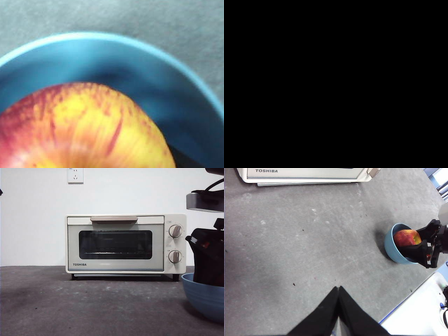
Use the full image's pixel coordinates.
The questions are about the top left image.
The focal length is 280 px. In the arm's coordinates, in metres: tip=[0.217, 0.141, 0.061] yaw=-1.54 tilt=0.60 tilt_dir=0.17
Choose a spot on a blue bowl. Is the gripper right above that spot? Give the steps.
Blue bowl: pixel (87, 57)
Spot straight below the gripper: (75, 149)
Offset right in the image ≈ 0.005 m
Offset up in the image ≈ 0.042 m
Image right, in the arm's axes = (cos(yaw), sin(yaw)) = (cos(-1.54), sin(-1.54)) = (0.031, -1.000)
Image up, in the arm's axes = (-sin(yaw), cos(yaw)) = (1.000, 0.031)
Move = offset right · image right + offset up · image up = 0.005 · (0.031, -1.000) + 0.042 · (1.000, 0.031) = (0.042, -0.004) m
Target = tip + move = (0.217, 0.141) + (0.042, -0.004) = (0.259, 0.137) m
Length of the move = √(0.042² + (-0.004)²) = 0.042 m
Lined up (within 0.02 m)? 0.042 ≥ 0.02, so no
